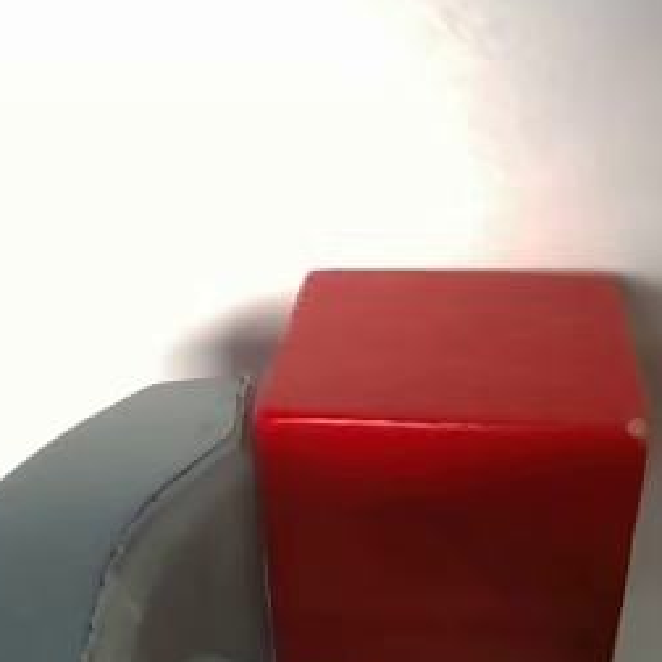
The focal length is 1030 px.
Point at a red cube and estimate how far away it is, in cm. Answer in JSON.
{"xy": [453, 429], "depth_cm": 9.9}
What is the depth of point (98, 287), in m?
0.148
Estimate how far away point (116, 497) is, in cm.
9.7
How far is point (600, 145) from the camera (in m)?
0.123
